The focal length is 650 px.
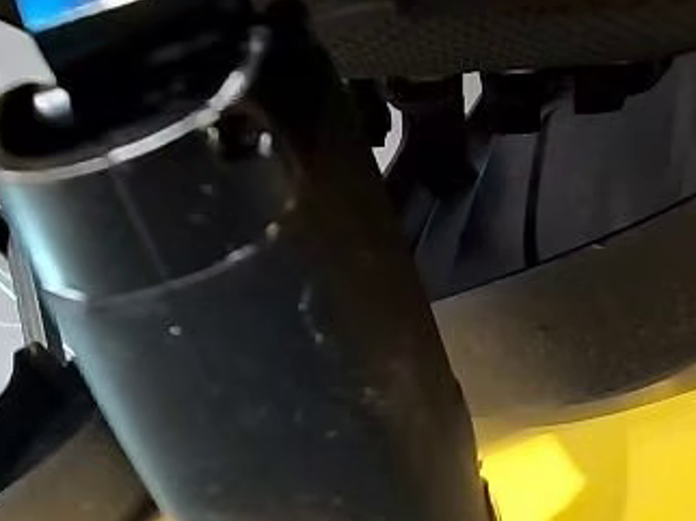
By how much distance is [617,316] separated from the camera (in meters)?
0.125

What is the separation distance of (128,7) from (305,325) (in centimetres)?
2.8

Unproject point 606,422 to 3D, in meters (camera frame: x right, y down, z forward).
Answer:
(0.062, 0.039, 0.146)

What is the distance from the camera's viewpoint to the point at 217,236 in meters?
0.053

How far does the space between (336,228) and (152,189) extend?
0.015m

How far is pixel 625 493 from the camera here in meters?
0.127

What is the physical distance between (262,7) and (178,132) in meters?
0.013

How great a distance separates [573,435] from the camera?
14.7 centimetres

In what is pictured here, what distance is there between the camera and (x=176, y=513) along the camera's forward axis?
0.066 metres

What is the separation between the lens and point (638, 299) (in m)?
0.123

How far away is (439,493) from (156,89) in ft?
0.151

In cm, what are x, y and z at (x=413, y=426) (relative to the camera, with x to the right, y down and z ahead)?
(0.7, 1.6, 6.3)

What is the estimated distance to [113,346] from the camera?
2.28 inches

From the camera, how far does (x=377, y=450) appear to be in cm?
6.1

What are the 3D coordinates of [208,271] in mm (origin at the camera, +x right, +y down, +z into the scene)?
(-11, 1, 54)

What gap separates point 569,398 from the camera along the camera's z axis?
0.136 meters

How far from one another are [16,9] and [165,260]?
0.024 metres
